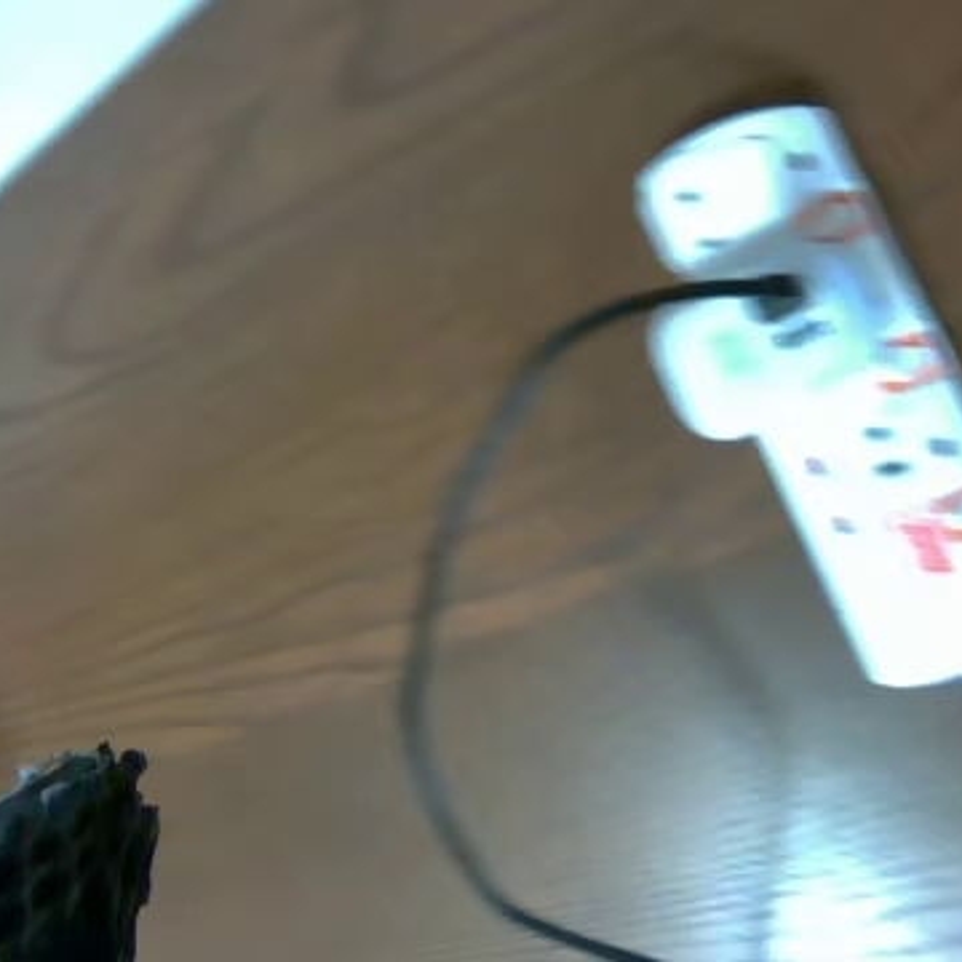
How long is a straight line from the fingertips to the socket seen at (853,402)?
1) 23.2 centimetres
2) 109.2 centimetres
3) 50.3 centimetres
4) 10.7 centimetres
1
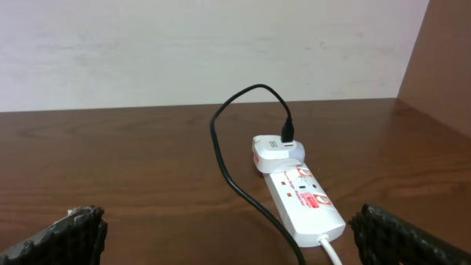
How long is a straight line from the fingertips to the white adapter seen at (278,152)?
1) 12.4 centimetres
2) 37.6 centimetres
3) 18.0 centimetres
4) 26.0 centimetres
4
